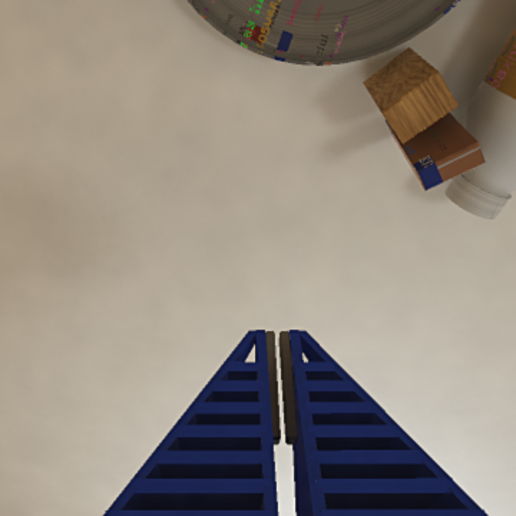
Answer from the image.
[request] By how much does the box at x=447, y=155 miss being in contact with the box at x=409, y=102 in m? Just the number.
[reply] 0.006
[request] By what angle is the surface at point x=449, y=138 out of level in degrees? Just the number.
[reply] 90
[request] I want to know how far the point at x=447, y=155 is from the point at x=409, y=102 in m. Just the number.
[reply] 0.029
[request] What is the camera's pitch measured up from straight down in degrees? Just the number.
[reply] 35
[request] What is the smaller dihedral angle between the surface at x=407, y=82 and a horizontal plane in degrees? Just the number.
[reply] 90
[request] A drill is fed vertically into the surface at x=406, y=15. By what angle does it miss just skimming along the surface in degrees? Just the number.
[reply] 63
